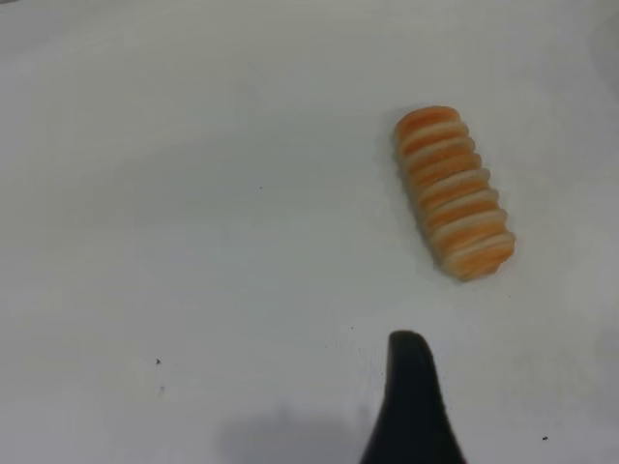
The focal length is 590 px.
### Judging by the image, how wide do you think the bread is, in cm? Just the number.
6.5

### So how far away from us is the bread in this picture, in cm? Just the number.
46.3

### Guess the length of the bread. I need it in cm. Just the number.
14.6

